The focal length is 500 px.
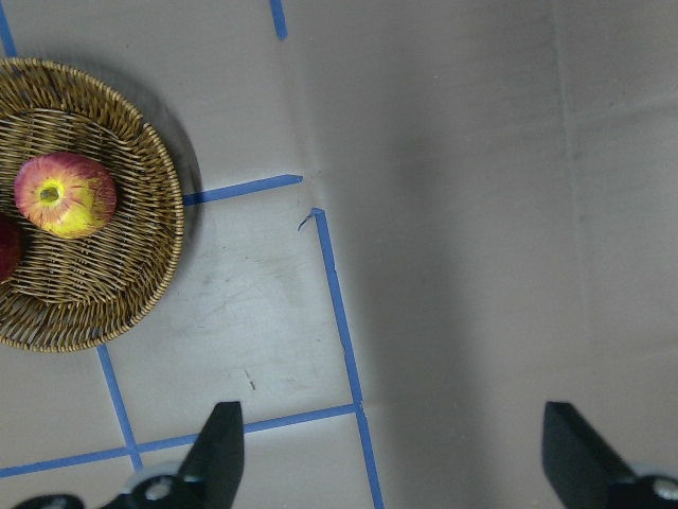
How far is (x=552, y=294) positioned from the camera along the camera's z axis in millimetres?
486

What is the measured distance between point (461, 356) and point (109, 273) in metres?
0.351

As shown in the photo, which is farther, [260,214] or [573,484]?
[260,214]

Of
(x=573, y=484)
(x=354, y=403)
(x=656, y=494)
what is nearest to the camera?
(x=656, y=494)

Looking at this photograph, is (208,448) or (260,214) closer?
(208,448)

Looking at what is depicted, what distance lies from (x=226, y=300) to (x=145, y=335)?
8.8 cm

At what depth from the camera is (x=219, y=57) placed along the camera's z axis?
42.9 centimetres

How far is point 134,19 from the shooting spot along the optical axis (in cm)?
42.1

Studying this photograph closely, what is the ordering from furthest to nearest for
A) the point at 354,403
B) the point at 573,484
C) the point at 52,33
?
the point at 354,403
the point at 52,33
the point at 573,484

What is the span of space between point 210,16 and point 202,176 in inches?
5.37

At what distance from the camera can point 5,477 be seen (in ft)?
1.697

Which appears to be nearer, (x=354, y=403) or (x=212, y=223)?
(x=212, y=223)

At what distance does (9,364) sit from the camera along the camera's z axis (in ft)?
1.604

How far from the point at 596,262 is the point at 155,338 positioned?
43.8cm

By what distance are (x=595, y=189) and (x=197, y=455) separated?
0.454 m

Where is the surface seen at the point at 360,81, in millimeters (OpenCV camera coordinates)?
(11, -153, 436)

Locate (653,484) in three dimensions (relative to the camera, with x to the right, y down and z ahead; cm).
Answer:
(6.3, 4.8, 10.2)

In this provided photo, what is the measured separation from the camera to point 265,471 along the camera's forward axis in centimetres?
52.1

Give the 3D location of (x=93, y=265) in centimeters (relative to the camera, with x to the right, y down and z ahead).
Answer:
(-23.9, 1.1, 46.5)

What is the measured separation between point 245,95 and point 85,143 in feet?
0.489

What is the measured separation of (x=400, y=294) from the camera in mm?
482

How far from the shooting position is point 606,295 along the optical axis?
0.488 meters

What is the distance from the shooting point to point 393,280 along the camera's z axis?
479 mm
